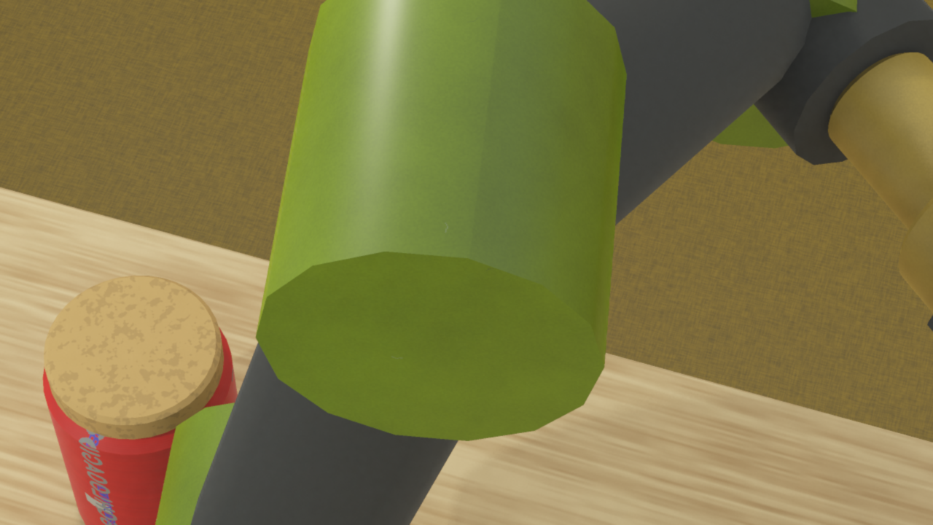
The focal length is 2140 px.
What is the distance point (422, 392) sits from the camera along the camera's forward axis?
579mm

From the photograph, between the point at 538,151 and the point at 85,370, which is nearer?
the point at 538,151

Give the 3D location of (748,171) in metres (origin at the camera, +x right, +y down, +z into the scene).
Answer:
(0.283, -0.091, 2.153)

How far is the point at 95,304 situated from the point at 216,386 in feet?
0.198

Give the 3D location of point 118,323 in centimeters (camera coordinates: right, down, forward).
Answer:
(-14.1, 2.5, 86.6)

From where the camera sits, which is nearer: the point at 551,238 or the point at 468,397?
the point at 551,238

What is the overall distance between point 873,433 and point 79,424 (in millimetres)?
362

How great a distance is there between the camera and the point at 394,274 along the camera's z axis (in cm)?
53.3

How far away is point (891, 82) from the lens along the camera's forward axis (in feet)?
2.445

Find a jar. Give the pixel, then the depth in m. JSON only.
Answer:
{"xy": [130, 389], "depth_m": 0.849}

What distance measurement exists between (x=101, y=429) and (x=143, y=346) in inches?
1.48

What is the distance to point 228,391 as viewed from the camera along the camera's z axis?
2.862ft

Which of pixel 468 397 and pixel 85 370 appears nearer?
pixel 468 397

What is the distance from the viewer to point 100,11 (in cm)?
226.5

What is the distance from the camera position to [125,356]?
2.813ft

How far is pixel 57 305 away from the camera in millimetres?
1012

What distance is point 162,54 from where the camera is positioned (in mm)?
2232

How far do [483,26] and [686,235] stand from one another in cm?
155.6
